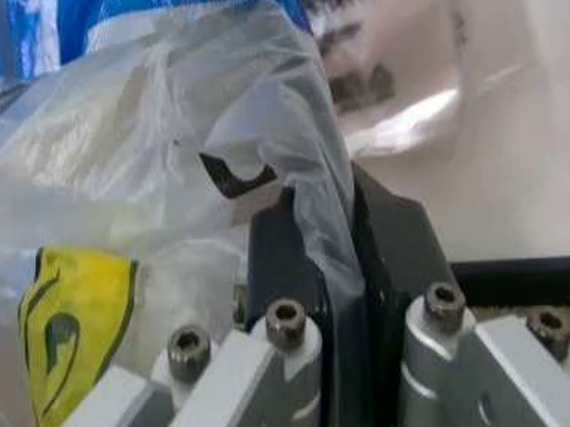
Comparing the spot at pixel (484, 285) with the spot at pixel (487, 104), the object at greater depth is the spot at pixel (484, 285).
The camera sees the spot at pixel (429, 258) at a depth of 100 mm.
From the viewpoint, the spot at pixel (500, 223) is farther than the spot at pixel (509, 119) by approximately 65 mm.
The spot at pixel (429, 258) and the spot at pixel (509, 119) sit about 346 mm from each other.
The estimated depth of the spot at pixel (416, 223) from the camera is 110 mm.
